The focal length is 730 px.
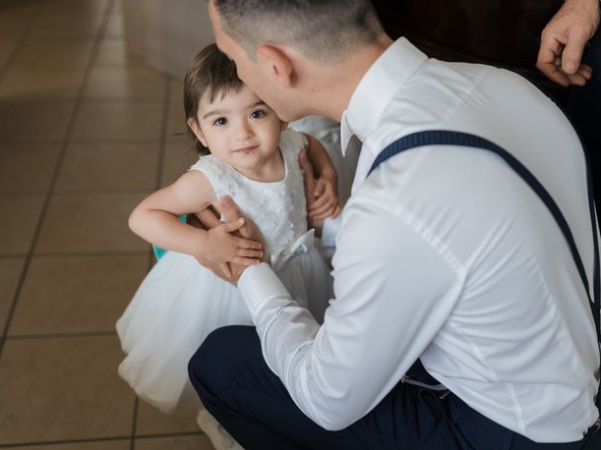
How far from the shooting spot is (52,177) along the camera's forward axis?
9.40ft

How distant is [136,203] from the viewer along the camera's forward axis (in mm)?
2723

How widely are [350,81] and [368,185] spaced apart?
0.21 metres

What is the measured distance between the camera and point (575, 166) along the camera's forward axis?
1109mm

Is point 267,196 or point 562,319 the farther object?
point 267,196

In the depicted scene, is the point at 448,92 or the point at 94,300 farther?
the point at 94,300

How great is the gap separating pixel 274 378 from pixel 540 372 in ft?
1.60

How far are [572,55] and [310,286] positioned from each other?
75 centimetres

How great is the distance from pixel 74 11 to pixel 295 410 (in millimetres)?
3789

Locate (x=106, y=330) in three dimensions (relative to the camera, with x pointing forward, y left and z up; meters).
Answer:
(2.15, 0.57, -0.31)

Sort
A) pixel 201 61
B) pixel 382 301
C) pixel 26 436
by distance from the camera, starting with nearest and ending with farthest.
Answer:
1. pixel 382 301
2. pixel 201 61
3. pixel 26 436

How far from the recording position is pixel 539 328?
103 cm

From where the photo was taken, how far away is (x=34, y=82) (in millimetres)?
3575

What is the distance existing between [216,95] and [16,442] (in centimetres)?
103

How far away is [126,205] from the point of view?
2.71 metres

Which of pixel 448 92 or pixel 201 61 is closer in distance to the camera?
pixel 448 92

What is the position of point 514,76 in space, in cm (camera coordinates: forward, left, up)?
(115, -34, 24)

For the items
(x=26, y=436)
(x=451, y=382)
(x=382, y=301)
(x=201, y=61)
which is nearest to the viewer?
(x=382, y=301)

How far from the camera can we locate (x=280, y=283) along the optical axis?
1.41m

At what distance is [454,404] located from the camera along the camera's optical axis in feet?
4.02

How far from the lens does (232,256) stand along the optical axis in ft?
4.89

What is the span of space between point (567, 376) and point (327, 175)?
0.82m

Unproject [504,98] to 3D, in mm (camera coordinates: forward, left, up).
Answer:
(1087, -305, 189)
